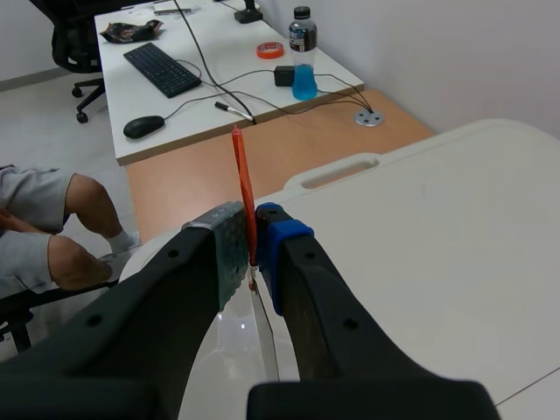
How far into the scene is point (477, 376), counting from the camera?

26 cm

how much behind point (150, 13) is point (21, 62)

109 cm

Compute the depth of point (123, 170) in camera coordinates.

190 cm

